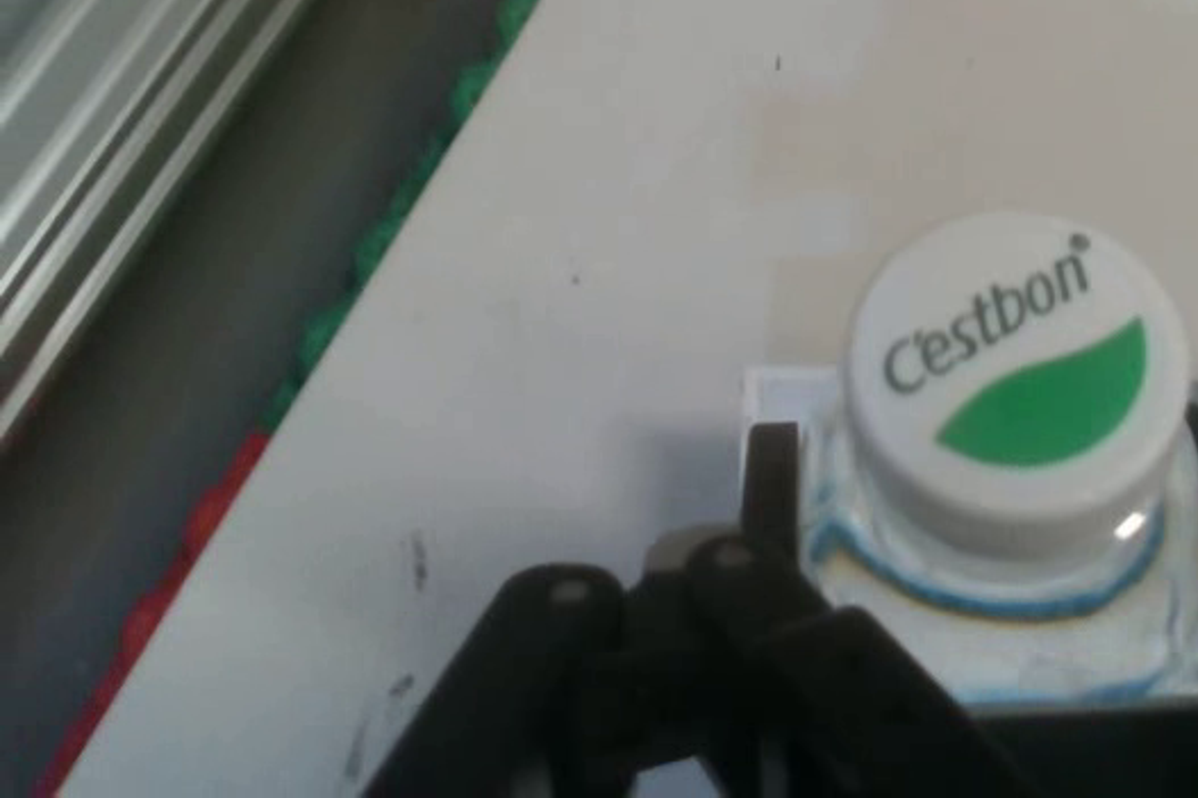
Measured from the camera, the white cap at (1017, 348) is 14.5 cm away.
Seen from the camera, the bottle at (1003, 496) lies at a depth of 13.7 cm.
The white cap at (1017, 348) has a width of 3.5 cm.
